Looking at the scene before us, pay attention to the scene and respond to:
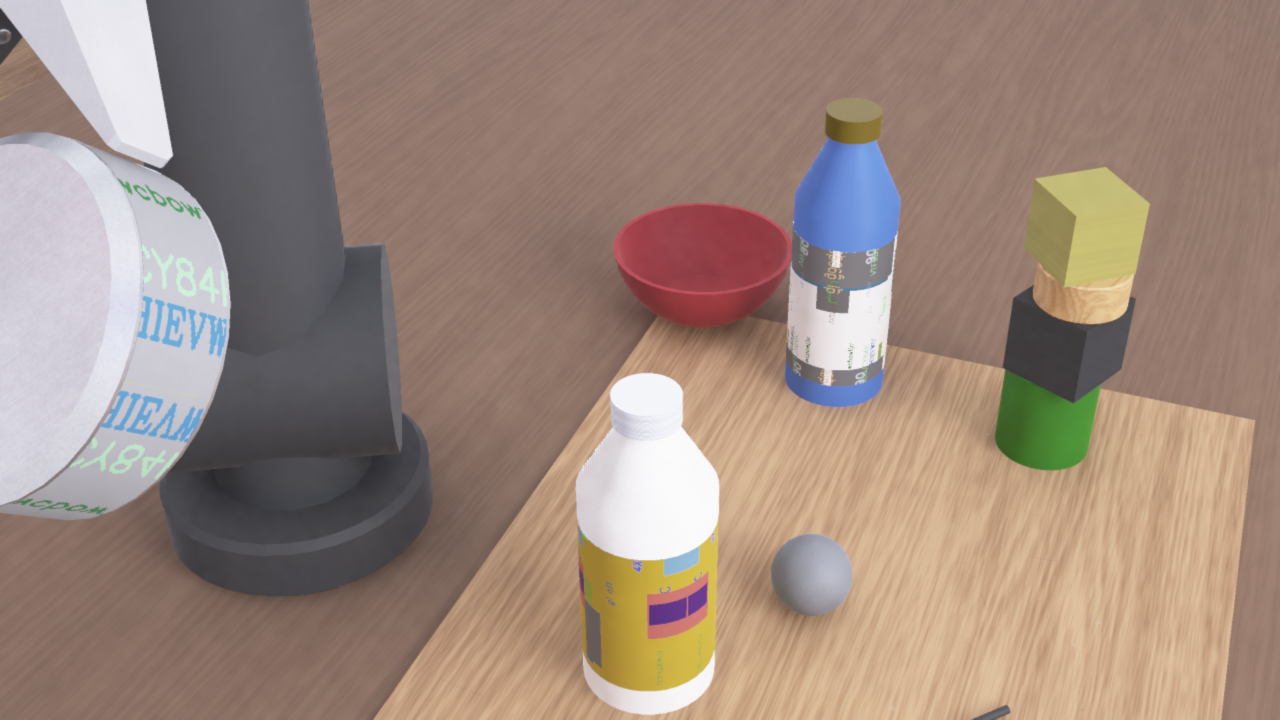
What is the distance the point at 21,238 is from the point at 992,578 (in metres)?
0.56

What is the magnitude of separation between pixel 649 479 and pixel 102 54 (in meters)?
0.34

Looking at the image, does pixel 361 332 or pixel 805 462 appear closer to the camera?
pixel 361 332

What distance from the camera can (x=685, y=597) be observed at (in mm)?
666

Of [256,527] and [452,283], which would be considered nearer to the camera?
[256,527]

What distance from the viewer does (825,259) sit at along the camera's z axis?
839 mm

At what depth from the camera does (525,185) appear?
3.689ft

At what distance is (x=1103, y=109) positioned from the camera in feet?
4.00

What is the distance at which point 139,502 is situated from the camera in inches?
32.76

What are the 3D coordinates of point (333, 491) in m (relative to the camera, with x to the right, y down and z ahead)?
(-0.155, 0.067, 0.777)

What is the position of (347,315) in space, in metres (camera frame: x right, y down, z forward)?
(-0.137, -0.021, 0.720)

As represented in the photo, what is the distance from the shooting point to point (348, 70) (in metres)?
1.29

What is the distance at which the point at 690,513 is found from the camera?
643 millimetres

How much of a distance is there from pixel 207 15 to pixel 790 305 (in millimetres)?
390

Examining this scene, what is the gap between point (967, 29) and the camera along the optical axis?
1354 mm

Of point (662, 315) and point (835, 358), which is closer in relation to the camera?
point (835, 358)

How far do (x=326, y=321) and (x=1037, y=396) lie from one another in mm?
375
